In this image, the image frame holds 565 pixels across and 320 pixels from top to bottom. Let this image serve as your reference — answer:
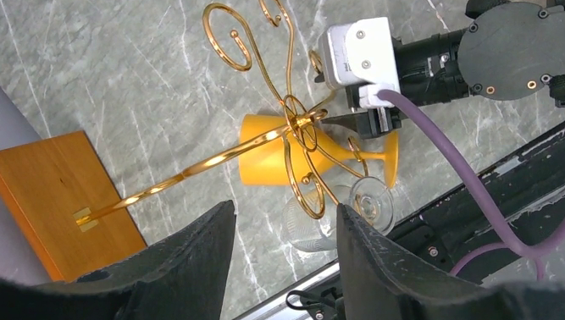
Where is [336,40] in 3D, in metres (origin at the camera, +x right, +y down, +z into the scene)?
(0.037, -0.080, 0.246)

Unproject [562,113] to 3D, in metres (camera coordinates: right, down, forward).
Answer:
(0.326, -0.055, 0.409)

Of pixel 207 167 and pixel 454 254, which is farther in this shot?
pixel 454 254

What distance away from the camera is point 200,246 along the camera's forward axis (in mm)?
99

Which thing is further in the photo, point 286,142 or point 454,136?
point 454,136

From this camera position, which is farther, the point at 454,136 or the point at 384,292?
the point at 454,136

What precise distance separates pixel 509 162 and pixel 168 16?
45.0 cm

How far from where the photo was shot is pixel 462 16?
40.7 centimetres

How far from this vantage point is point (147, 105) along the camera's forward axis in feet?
1.570

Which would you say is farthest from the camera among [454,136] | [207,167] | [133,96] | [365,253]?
[133,96]

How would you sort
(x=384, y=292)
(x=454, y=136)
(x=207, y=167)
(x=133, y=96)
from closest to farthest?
(x=384, y=292), (x=207, y=167), (x=454, y=136), (x=133, y=96)

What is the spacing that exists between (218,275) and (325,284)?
39.7 centimetres

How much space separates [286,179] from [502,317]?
0.367 m

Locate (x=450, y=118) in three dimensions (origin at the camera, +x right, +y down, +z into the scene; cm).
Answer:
(20.1, -5.0, 42.9)

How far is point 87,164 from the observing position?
1.577ft

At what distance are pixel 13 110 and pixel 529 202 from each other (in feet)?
2.239

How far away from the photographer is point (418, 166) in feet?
1.463

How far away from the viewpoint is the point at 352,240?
0.101 m

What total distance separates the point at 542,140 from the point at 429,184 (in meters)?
0.142

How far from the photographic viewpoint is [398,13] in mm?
416

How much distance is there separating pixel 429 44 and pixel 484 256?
299 mm

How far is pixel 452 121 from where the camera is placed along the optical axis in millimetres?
430

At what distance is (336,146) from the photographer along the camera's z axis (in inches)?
15.98
